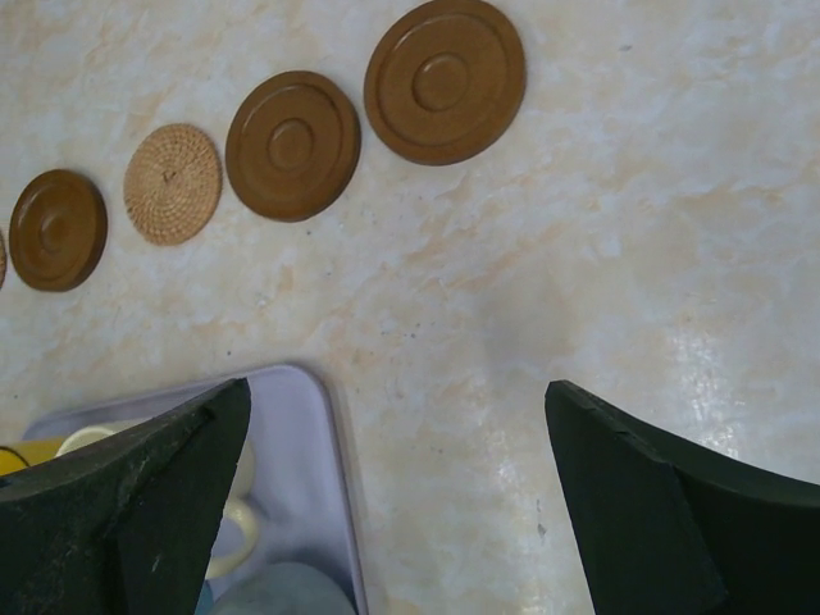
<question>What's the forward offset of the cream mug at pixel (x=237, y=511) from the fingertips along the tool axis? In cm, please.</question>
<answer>About 3.4 centimeters.</answer>
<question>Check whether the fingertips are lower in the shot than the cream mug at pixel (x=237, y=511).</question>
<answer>No.</answer>
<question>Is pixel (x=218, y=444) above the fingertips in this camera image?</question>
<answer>No.</answer>
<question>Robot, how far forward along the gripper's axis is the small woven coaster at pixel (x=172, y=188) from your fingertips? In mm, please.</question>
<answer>It's 253 millimeters.</answer>
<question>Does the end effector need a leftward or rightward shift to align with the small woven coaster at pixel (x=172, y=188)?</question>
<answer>Hmm, left.</answer>
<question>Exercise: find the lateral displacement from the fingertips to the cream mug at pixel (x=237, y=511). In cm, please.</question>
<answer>Approximately 11.4 centimeters to the left.</answer>
